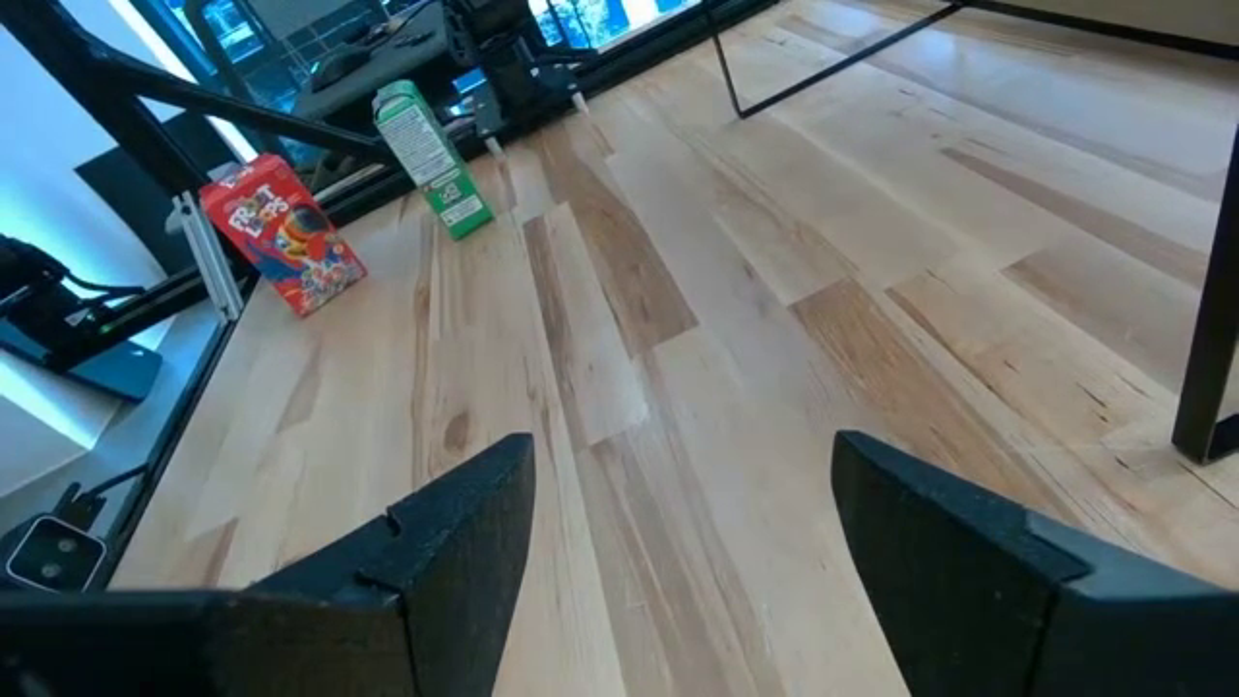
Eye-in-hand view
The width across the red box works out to 2.8 inches.
